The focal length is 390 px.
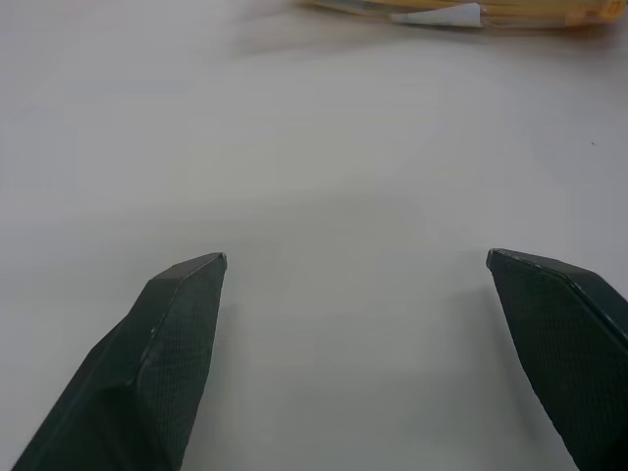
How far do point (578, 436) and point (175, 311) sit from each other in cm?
7.4

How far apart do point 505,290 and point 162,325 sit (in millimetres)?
77

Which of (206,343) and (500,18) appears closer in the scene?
(206,343)

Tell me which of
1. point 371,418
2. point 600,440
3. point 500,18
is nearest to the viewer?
point 600,440

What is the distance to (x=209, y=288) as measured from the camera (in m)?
0.09

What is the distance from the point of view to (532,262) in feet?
0.27

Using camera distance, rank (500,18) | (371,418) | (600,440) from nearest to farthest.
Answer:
(600,440) < (371,418) < (500,18)

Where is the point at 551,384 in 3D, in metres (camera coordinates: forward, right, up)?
(0.073, 0.046, -0.029)

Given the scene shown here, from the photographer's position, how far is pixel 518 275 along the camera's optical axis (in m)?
0.09

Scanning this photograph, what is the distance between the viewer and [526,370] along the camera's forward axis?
3.22 inches

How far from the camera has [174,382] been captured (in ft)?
0.22

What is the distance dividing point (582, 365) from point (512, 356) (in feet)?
0.10

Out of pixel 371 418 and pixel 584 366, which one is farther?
pixel 371 418

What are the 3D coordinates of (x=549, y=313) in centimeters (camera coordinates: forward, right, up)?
(7.4, 4.6, -1.5)

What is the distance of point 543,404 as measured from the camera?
0.08 metres

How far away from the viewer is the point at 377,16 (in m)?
0.21

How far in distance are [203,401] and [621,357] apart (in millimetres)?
88

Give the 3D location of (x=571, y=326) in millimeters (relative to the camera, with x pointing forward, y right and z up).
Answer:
(67, 46, -16)

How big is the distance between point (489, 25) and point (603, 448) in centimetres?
19.3

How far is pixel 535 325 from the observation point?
7.9cm

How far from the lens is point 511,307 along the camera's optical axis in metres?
0.09

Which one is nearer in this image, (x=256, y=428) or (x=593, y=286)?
(x=593, y=286)
